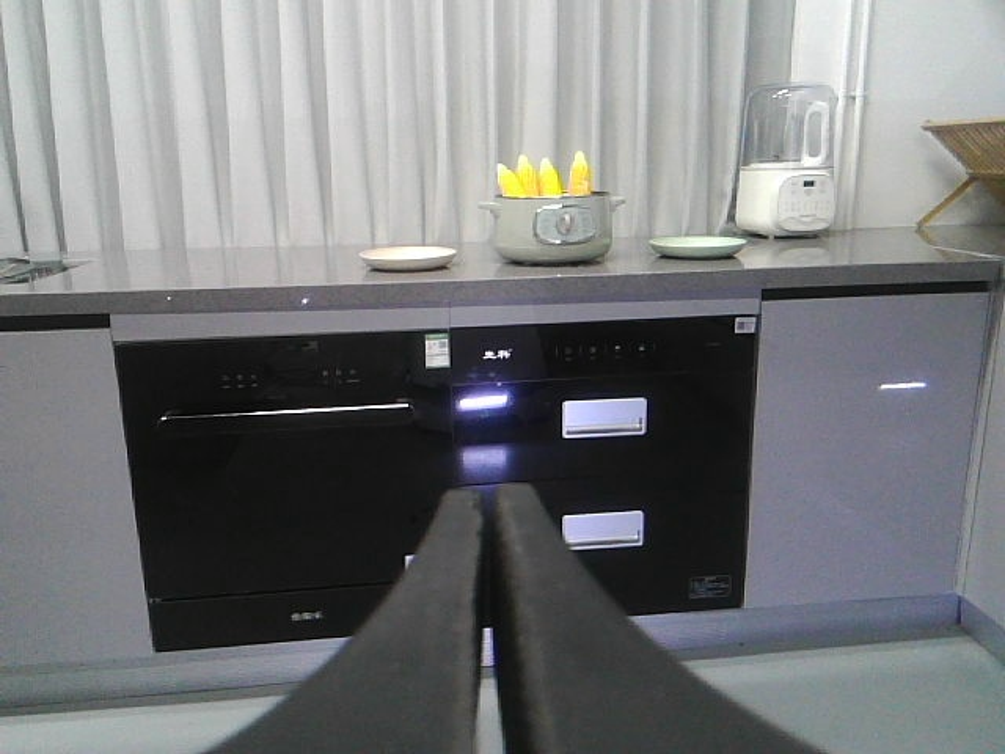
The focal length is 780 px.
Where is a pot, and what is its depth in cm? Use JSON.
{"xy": [539, 228], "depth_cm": 146.4}
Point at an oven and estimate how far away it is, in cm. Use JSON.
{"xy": [294, 459], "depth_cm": 140.9}
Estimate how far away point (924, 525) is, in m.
1.597
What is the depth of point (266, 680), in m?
1.522
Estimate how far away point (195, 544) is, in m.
1.422
